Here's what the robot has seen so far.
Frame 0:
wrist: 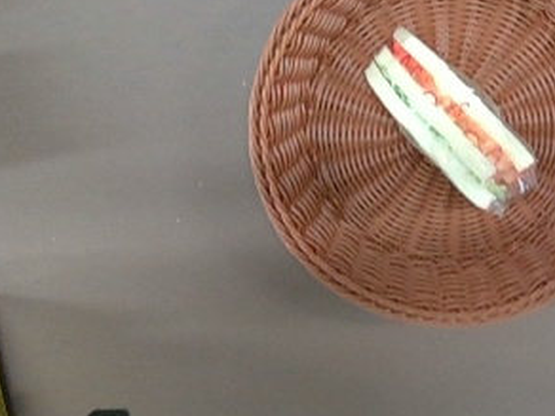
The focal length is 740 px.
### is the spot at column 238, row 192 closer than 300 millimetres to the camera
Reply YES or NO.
NO

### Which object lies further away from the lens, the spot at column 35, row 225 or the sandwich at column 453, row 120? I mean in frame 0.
The spot at column 35, row 225 is the more distant one.

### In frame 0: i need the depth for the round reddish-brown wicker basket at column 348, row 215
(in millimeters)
The depth is 590 millimetres.

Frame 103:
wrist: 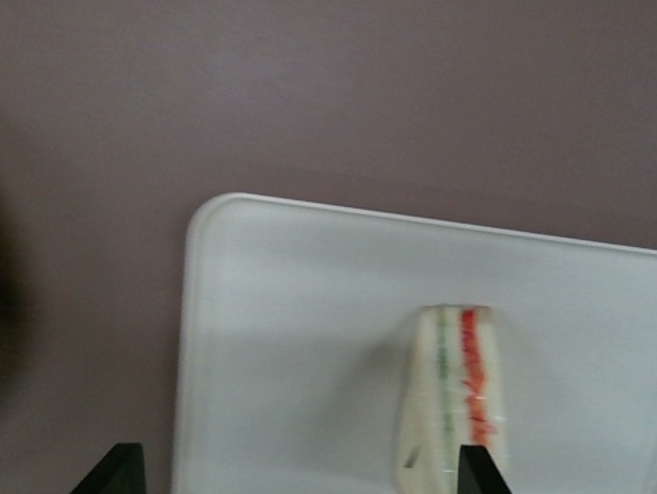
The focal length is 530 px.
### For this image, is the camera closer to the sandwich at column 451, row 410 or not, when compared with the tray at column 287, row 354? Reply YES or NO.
YES

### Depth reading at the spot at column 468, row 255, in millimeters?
About 361 millimetres from the camera.

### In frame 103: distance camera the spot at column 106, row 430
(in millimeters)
Somewhere near 387 millimetres.

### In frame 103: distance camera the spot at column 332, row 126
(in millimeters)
It's roughly 346 millimetres from the lens.

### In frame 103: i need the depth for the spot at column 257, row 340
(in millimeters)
Estimated at 373 millimetres.

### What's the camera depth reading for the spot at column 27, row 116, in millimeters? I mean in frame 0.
Looks like 623 millimetres.

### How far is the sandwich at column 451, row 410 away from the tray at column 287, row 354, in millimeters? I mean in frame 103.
approx 121 millimetres

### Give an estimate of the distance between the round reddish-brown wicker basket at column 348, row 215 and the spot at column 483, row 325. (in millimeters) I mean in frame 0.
My estimate is 150 millimetres.

